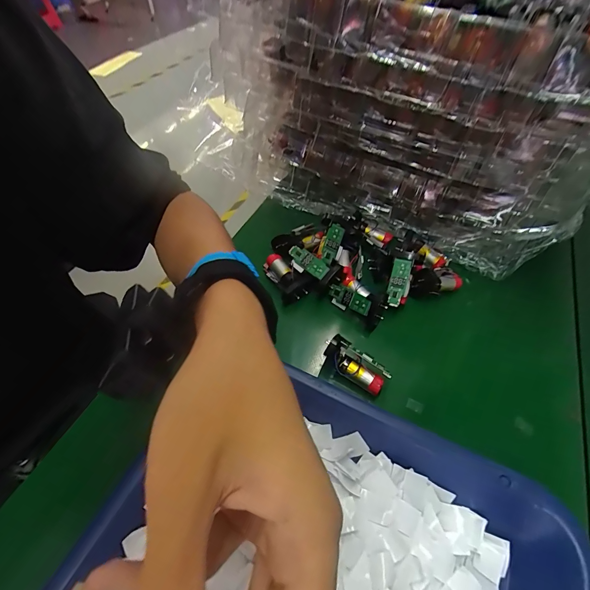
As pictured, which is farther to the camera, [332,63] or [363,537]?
[332,63]

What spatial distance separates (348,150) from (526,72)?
0.510 ft

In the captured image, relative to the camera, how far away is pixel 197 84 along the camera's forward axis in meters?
0.49

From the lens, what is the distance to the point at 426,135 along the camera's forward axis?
0.896 ft

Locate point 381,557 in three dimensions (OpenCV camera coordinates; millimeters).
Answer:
(49, 147, 194)

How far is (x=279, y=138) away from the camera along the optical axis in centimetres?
36.9

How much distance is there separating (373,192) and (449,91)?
12.7 centimetres

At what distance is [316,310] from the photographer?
1.057 feet

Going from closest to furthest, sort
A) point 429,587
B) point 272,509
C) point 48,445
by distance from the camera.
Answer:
1. point 272,509
2. point 429,587
3. point 48,445

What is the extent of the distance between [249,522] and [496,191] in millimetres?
298

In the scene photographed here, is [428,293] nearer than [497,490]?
No

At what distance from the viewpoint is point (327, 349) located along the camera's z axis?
267 millimetres

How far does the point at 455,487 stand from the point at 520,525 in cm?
3.8

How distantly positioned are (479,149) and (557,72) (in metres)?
0.07

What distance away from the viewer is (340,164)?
34.7 centimetres

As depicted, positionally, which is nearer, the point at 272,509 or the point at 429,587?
the point at 272,509

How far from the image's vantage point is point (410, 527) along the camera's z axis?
0.20 m

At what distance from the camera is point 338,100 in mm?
275

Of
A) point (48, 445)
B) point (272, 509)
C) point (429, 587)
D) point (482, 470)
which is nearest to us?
point (272, 509)

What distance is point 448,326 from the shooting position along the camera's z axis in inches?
19.59

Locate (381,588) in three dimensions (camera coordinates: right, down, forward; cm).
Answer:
(4.6, 15.7, 18.5)

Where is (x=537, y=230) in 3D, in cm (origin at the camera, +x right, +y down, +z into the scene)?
(21.0, -5.6, 30.0)

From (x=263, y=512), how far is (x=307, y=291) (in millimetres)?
217
